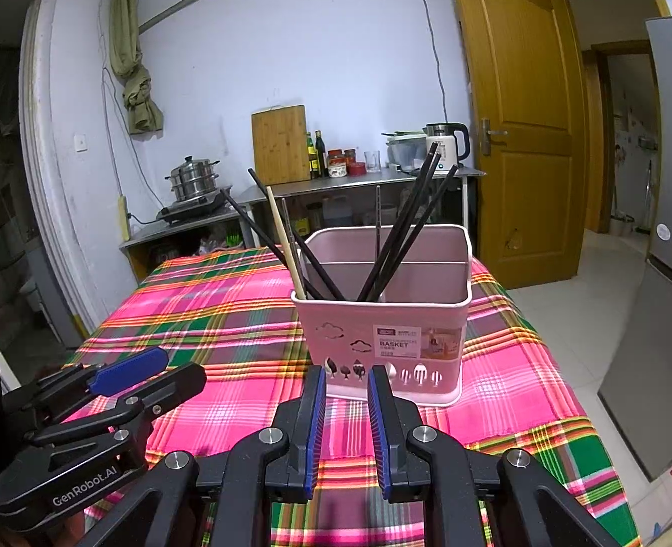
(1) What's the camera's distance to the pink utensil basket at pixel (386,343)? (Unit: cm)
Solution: 24.1
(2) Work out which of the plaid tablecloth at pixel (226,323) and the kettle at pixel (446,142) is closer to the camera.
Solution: plaid tablecloth
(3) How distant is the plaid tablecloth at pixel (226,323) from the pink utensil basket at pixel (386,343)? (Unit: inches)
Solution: 11.1
